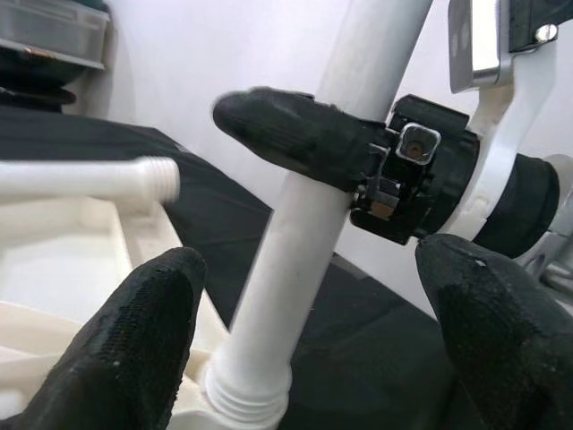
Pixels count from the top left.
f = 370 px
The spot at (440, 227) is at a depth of 14 cm.
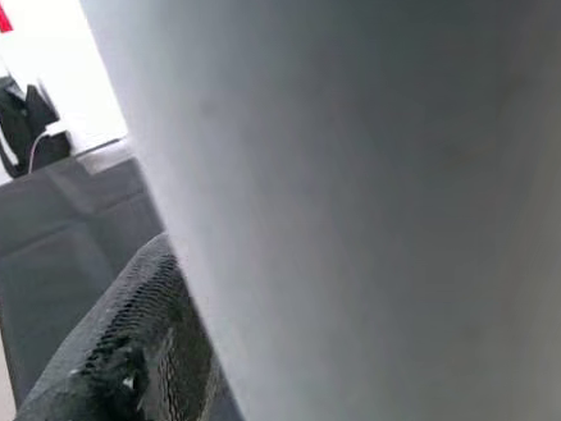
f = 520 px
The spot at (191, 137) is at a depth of 5 cm.
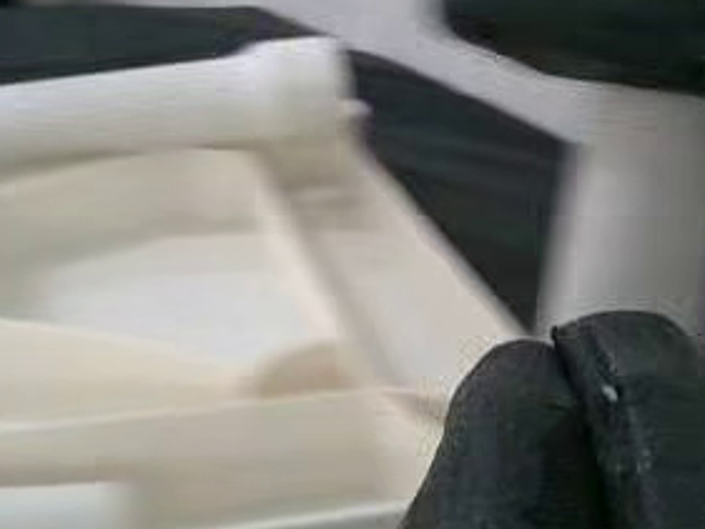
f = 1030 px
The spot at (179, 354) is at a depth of 27 cm.
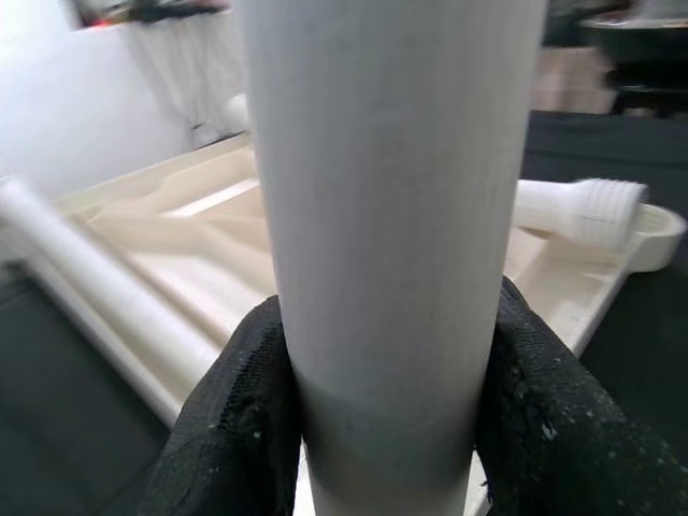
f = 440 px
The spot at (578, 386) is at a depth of 6 cm.
